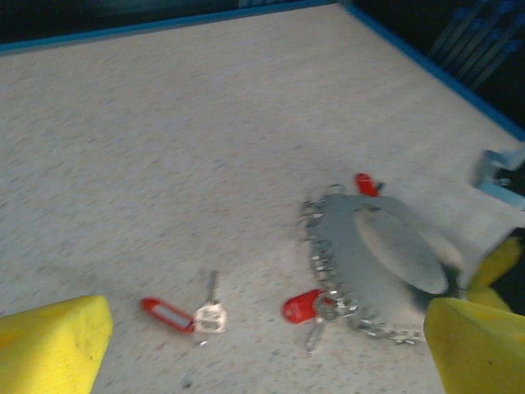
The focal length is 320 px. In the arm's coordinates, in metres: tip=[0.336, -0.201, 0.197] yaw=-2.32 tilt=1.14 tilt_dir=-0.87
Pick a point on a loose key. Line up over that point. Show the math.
Loose key: at (211, 310)
Spot straight below the gripper: (204, 389)
Offset right in the picture: about -0.001 m
Offset up in the picture: about 0.057 m
Picture right, in the arm's axes = (cos(yaw), sin(yaw)) = (cos(-2.32), sin(-2.32)) = (-0.681, -0.732)
Picture up, in the arm's axes = (-sin(yaw), cos(yaw)) = (0.732, -0.681)
Move = offset right * picture right + offset up * picture up = -0.001 * (-0.681, -0.732) + 0.057 * (0.732, -0.681) = (0.042, -0.038) m
Target = tip + move = (0.336, -0.201) + (0.042, -0.038) = (0.378, -0.239) m
Length of the move = sqrt(0.042^2 + (-0.038)^2) = 0.057 m
Lined up before the move (within 0.02 m)? 0.057 >= 0.02, so no
